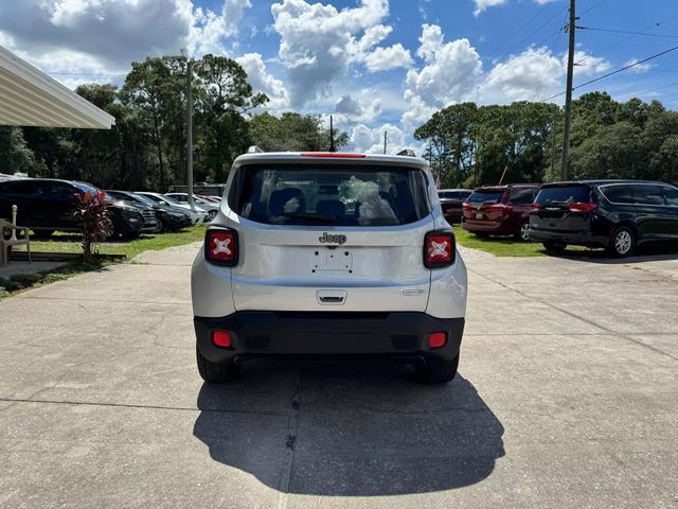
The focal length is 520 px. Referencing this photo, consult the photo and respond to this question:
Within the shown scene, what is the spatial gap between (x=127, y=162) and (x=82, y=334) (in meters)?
46.2

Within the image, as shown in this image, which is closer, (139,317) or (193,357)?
(193,357)

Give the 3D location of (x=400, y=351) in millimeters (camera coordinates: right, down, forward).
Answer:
(402, 629, 3361)

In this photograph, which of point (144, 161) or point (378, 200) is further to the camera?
point (144, 161)

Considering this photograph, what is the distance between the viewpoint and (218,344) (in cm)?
343

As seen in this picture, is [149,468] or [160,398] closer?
[149,468]

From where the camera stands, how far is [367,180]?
11.5 ft

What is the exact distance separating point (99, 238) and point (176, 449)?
8.37m

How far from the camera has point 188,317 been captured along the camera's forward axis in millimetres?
6297

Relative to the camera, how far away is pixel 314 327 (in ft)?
10.7

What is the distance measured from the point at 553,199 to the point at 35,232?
15401 millimetres

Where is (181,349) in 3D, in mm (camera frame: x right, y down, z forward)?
(-1524, 918, 5020)

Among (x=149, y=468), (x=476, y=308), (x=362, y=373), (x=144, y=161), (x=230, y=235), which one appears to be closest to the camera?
(x=149, y=468)

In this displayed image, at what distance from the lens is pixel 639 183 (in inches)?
476

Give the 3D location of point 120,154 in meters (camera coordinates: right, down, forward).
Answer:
(-19.93, -9.12, 47.22)

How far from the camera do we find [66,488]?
2637 mm

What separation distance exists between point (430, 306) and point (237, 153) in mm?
49050

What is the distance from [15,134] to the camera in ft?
133

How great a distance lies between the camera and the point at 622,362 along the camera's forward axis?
189 inches

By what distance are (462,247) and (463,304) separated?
11971 mm

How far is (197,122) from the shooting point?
46.8m

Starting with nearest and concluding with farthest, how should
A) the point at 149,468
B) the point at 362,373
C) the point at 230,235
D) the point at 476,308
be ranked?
the point at 149,468 → the point at 230,235 → the point at 362,373 → the point at 476,308

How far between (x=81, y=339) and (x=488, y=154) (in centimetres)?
6794
